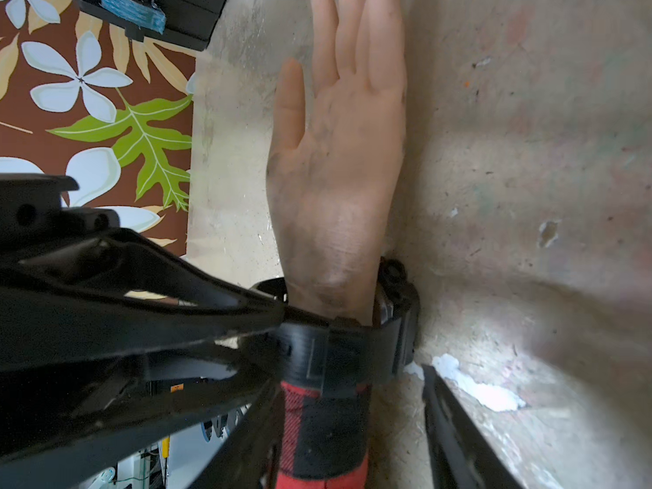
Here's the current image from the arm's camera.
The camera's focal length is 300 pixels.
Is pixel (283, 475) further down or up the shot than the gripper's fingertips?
down
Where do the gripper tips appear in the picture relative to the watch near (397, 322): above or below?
below
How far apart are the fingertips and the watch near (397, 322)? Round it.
roughly 4 cm
